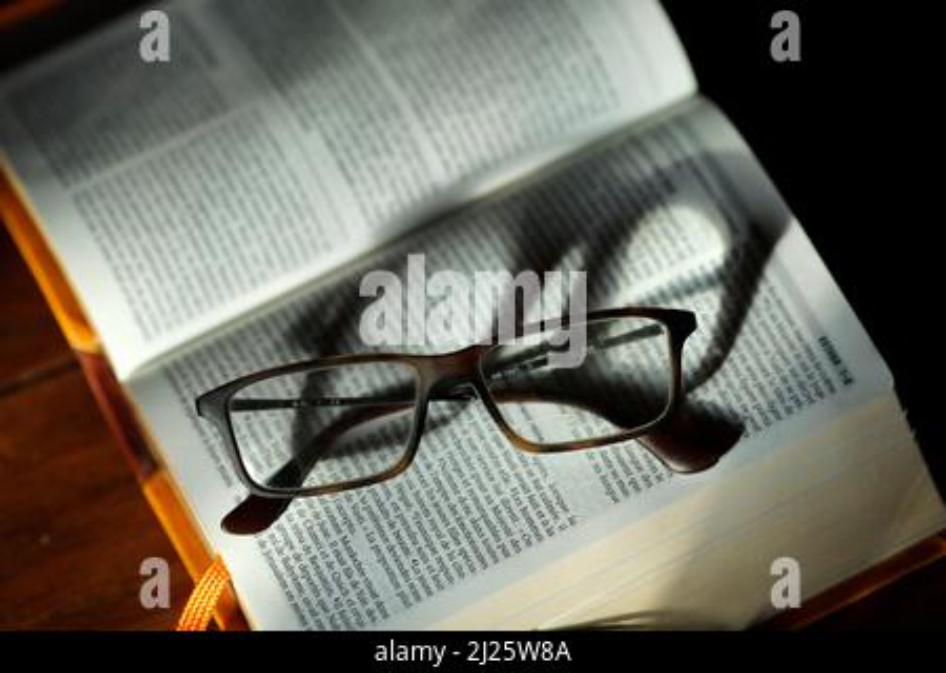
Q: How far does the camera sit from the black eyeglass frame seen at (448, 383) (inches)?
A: 18.0 inches
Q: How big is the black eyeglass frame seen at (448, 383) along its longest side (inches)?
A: 5.2 inches
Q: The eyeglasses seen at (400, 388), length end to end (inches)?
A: 5.1 inches
